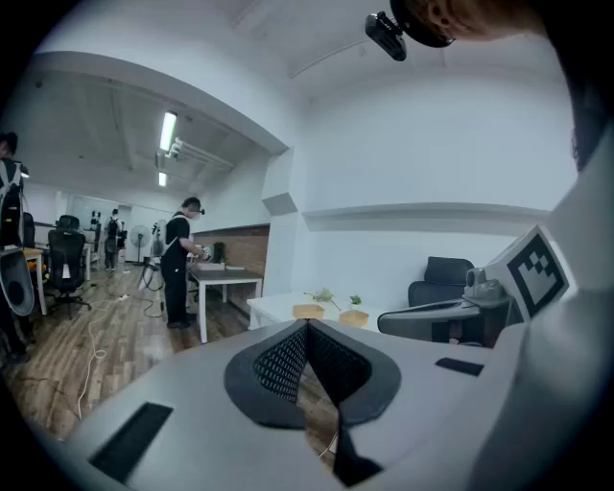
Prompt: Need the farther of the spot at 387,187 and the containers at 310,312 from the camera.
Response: The spot at 387,187

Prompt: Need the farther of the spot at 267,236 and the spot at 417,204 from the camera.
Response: The spot at 267,236

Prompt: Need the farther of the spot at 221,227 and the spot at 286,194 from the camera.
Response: The spot at 221,227

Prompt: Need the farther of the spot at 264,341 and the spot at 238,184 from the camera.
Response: The spot at 238,184

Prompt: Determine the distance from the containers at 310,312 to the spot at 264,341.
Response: Approximately 28.8 inches

